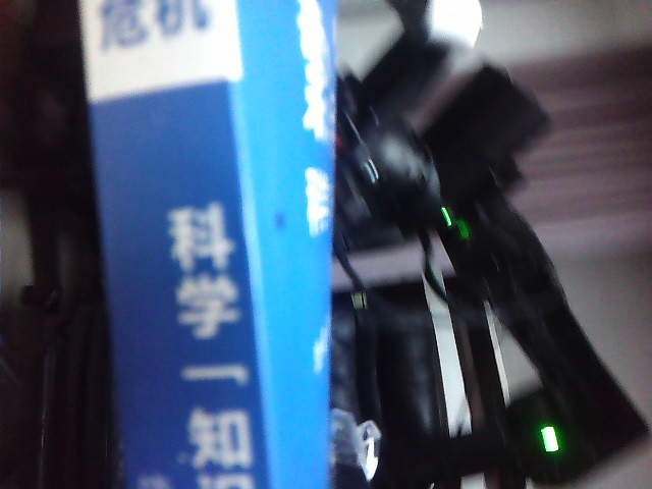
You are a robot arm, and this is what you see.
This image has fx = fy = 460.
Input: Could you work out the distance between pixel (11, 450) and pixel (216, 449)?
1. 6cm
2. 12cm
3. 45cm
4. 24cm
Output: 4
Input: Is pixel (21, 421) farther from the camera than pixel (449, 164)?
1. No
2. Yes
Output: 1
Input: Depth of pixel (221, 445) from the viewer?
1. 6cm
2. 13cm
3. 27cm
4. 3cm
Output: 1
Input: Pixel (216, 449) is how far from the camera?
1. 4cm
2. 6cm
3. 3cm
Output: 2
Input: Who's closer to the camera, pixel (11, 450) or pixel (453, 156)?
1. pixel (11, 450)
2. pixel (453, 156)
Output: 1
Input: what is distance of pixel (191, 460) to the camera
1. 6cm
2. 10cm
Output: 1
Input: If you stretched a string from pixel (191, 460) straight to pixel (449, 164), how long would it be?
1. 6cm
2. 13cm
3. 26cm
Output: 3
